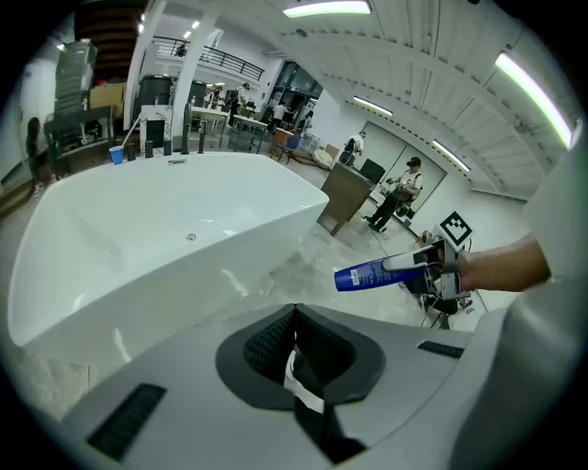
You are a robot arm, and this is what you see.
If you stretched a string from the surface at (219, 143) straight to the surface at (210, 234), how long would it be? Use cm. No need to be exact. Answer in a sentence.
=> It's about 310 cm.
For this image, determine the depth of the surface at (320, 257). Use cm. No need to be exact. Tell me briefly.
=> 133 cm from the camera.
Is it the surface at (171, 264) or the surface at (197, 287) that's closer to the camera? Answer in a sentence.
=> The surface at (171, 264) is nearer the lens.
